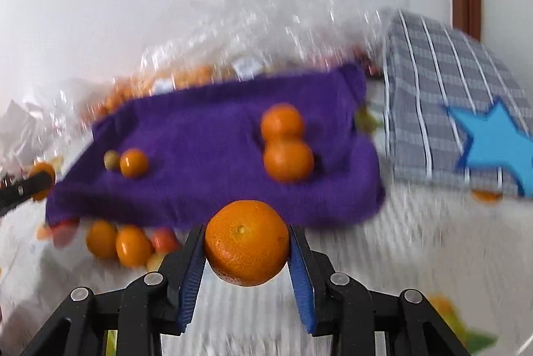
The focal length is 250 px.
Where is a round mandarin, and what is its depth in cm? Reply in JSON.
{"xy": [247, 243], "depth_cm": 9.9}
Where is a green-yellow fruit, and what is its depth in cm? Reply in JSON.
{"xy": [111, 160], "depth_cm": 28.8}
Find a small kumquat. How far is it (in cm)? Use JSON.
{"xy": [134, 163], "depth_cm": 26.1}
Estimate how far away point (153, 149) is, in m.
0.311
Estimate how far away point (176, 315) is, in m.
0.064
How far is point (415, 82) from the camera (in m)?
0.243
